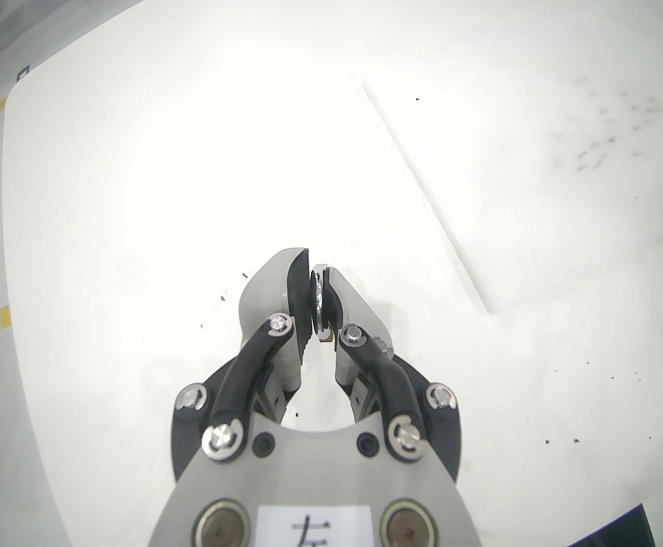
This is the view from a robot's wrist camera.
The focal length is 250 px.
Comparing the point at [475, 148] and the point at [325, 25], the smaller distance from the camera belongs to the point at [475, 148].
The point at [201, 169] and the point at [532, 104] are 0.260 m apart.
From the camera, the point at [202, 22] is more distant than the point at [182, 344] by 0.035 m.
Looking through the camera, the point at [532, 104] is about 0.171 m away.
The depth at the point at [331, 241] is 0.178 m.
The distance between the camera and the point at [201, 169] comes out to 0.197 m.
